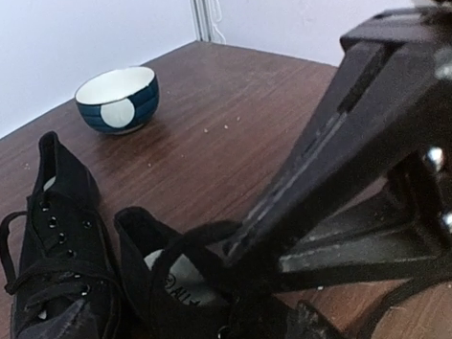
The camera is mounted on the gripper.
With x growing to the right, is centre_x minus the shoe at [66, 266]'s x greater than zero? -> yes
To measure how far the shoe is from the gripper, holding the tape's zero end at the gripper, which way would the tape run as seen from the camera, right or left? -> left
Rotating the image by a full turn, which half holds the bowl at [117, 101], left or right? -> left
